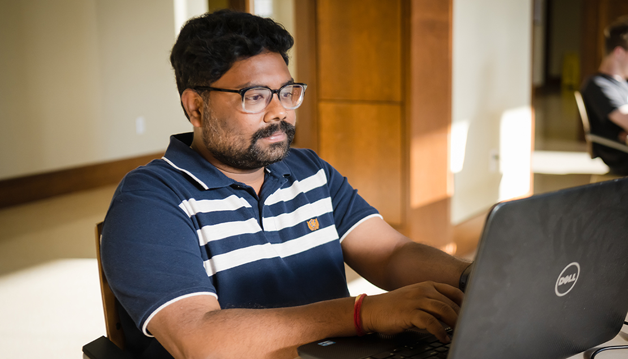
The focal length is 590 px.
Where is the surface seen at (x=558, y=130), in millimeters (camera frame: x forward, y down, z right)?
(8344, -694, 3462)

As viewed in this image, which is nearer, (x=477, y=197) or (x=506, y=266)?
(x=506, y=266)

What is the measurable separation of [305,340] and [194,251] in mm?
282

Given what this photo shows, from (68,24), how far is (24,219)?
6.04 feet

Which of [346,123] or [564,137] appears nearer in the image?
[346,123]

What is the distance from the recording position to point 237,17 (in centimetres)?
127

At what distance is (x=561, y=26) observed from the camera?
1324cm

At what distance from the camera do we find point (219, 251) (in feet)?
3.91

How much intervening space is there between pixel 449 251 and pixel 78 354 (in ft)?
6.87

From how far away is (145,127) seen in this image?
19.6 ft

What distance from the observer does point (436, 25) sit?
3.32m

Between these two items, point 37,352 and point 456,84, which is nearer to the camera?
point 37,352

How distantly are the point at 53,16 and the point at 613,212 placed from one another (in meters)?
5.39

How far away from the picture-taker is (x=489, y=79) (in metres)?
3.74

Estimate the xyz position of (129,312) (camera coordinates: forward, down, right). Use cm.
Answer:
(104, 23, -33)

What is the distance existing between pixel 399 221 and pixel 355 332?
2.59 m

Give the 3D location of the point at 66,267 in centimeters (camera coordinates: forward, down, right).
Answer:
(358, 53, -151)

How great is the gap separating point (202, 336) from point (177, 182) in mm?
352

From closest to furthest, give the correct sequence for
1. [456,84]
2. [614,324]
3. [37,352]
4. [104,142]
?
[614,324], [37,352], [456,84], [104,142]

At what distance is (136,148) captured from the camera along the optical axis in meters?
5.94

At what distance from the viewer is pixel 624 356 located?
93 centimetres

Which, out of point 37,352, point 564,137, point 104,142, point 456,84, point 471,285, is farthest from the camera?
point 564,137

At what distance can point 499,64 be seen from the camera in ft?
12.5
